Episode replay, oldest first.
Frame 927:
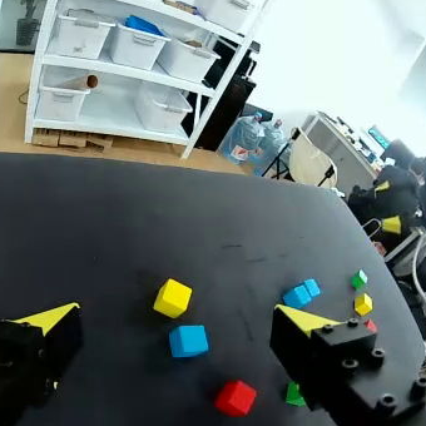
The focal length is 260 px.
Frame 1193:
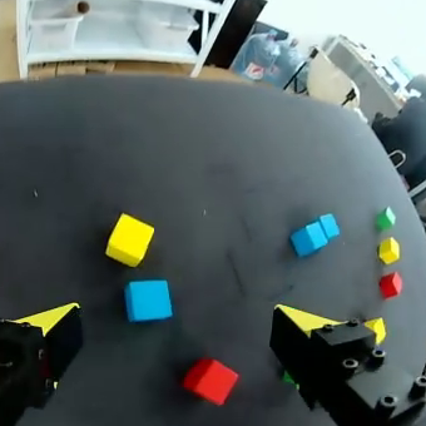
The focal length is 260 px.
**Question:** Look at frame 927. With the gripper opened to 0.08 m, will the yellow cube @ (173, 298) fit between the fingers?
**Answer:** Yes

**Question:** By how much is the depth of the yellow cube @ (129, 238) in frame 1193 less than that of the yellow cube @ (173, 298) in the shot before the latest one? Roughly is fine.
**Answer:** 0.07 m

